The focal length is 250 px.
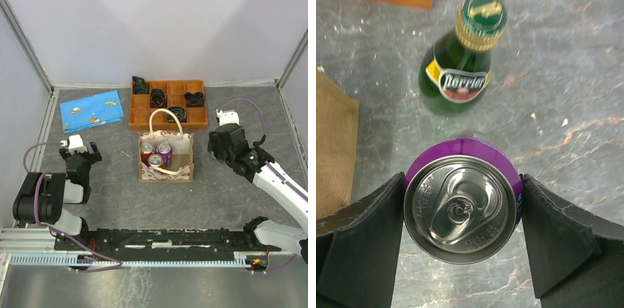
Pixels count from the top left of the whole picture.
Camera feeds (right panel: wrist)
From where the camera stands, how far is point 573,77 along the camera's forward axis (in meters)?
0.35

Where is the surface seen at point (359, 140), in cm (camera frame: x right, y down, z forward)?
(-13.0, -1.6, 29.2)

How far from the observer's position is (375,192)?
0.369 feet

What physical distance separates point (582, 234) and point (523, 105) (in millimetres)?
280

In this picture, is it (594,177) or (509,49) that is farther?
(594,177)

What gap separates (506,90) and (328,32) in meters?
0.22

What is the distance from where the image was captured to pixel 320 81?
18.6 centimetres

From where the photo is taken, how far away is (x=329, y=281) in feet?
0.21

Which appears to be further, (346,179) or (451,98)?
(346,179)

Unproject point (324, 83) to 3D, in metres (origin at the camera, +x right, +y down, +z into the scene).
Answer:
(-0.115, -0.056, 0.195)

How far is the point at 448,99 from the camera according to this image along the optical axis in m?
0.21

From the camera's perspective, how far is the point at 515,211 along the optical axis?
12.0 cm

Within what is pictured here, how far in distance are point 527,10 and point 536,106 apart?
129 millimetres

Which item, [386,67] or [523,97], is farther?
[523,97]

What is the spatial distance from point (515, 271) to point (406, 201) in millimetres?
265

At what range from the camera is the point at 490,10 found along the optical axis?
129 millimetres

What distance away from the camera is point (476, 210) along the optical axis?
0.12 metres

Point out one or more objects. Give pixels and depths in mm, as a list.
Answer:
- purple aluminium drink can (455, 168): 116 mm
